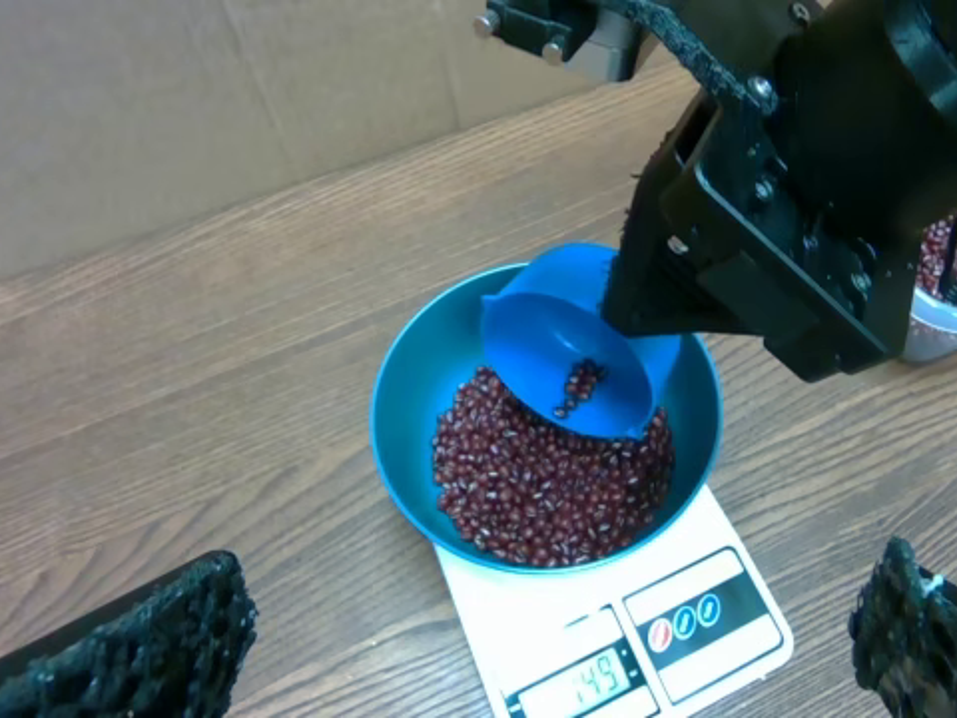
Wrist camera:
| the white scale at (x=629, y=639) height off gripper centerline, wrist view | 20 centimetres down |
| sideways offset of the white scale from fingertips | 3 centimetres to the right |
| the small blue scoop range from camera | 29 centimetres |
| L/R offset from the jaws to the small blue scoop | 1 centimetre to the left |
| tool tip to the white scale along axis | 16 centimetres |
